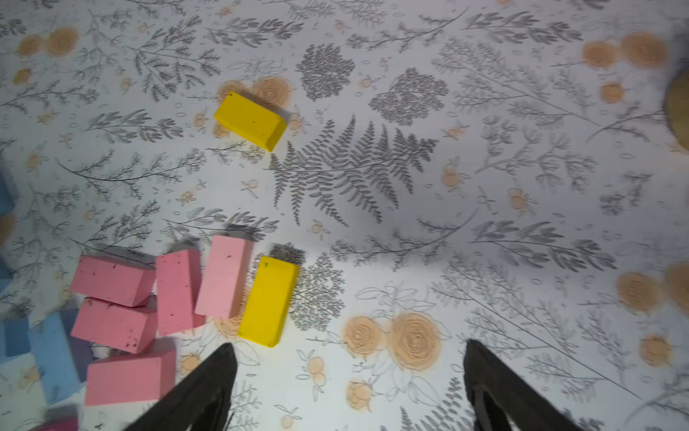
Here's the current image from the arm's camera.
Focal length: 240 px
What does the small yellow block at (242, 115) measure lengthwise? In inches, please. 2.5 inches
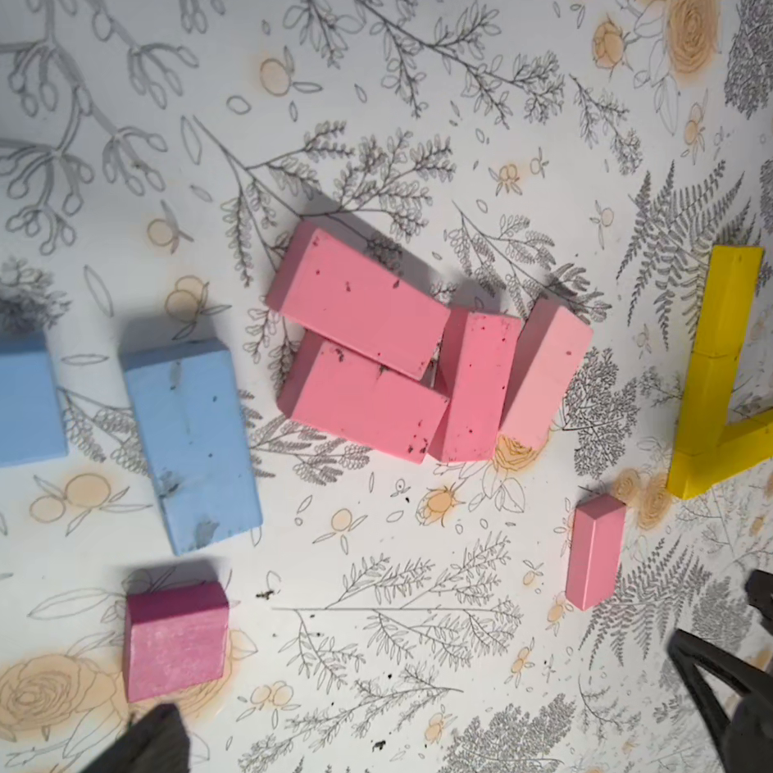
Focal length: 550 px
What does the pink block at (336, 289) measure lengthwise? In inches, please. 2.5 inches
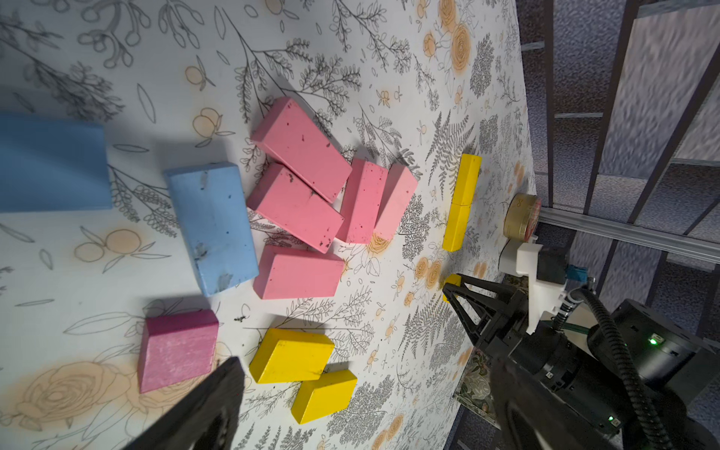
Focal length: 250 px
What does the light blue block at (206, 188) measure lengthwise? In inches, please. 2.4 inches
